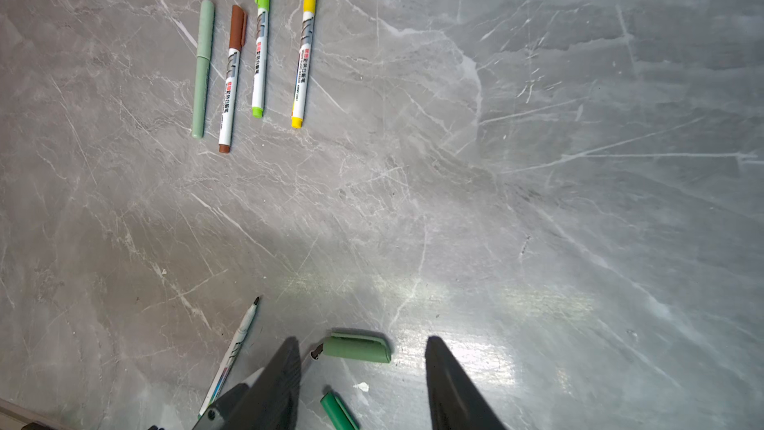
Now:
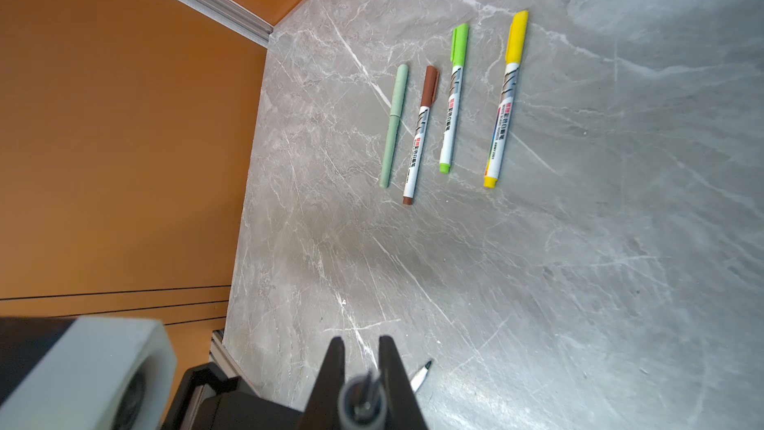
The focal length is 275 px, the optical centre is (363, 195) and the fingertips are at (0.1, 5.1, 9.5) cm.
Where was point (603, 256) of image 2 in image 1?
[375, 172]
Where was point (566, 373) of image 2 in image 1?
[356, 266]
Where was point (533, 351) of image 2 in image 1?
[335, 258]
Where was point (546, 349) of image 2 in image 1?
[343, 253]
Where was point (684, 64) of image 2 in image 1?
[412, 27]
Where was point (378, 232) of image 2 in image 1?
[196, 187]
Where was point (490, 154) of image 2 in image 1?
[294, 97]
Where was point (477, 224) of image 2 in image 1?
[290, 162]
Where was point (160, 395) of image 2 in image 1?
out of view
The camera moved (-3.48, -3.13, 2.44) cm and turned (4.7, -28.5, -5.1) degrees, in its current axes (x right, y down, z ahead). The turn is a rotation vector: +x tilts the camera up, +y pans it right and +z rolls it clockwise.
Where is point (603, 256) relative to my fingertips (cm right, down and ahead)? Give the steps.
Match in image 1: (375, 172)
Lens distortion: small
With the camera's turn undone = (375, 172) rotated by (-4.7, 28.5, 5.1) degrees = (529, 201)
Disparity in x = 529 − 603 = -74 px
Pixels from centre = 529 − 363 = 166 px
Depth = (focal length × move right − pixels from centre × move ahead) ÷ disparity = (275 × (-3.48) − 166 × 2.44) ÷ (-74) = (-957 − 405.04) ÷ (-74) = -1362.04 ÷ (-74) = 18.4 cm
Right of the camera ≈ 16.2 cm
Down from the camera ≈ 3.8 cm
From the fingertips = (right, down, depth) − fingertips = (16.2, 3.8, 18.4) − (0.1, 5.1, 9.5) = (16.1, -1.3, 8.9) cm
Would the fingertips close on that exact spot? no
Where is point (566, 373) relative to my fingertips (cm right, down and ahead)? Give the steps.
Match in image 1: (356, 266)
Lens distortion: small
With the camera's turn undone = (356, 266) rotated by (-4.7, 28.5, 5.1) degrees = (496, 307)
Disparity in x = 496 − 566 = -70 px
Pixels from centre = 496 − 363 = 133 px
Depth = (focal length × move right − pixels from centre × move ahead) ÷ disparity = (275 × (-3.48) − 133 × 2.44) ÷ (-70) = (-957 − 324.52) ÷ (-70) = -1281.52 ÷ (-70) = 18.3 cm
Right of the camera ≈ 13.6 cm
Down from the camera ≈ 11.1 cm
From the fingertips = (right, down, depth) − fingertips = (13.6, 11.1, 18.3) − (0.1, 5.1, 9.5) = (13.5, 6.0, 8.8) cm
Would the fingertips close on that exact spot? no
